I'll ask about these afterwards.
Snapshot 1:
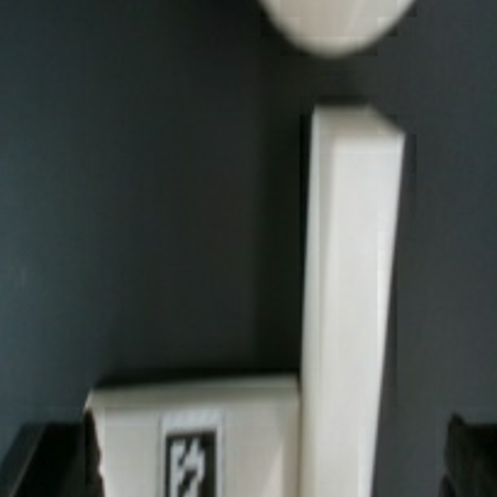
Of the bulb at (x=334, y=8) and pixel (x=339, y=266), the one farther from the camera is pixel (x=339, y=266).
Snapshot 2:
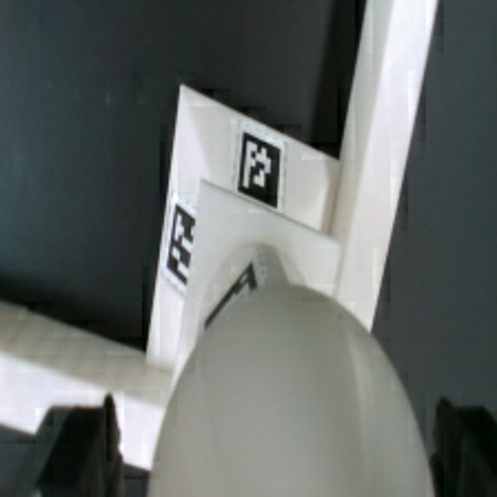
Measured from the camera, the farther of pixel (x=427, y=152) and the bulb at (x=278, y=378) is pixel (x=427, y=152).
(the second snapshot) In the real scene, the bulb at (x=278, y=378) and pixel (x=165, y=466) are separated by 0.023 metres, point to point.
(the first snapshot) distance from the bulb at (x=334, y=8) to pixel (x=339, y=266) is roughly 0.045 metres
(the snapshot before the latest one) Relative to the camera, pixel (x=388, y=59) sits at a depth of 0.138 metres.
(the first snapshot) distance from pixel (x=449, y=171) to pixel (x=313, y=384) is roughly 0.070 metres
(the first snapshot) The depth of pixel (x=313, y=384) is 0.135 metres.
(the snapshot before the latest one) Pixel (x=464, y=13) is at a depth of 0.136 metres.
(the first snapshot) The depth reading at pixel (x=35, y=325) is 0.148 metres.
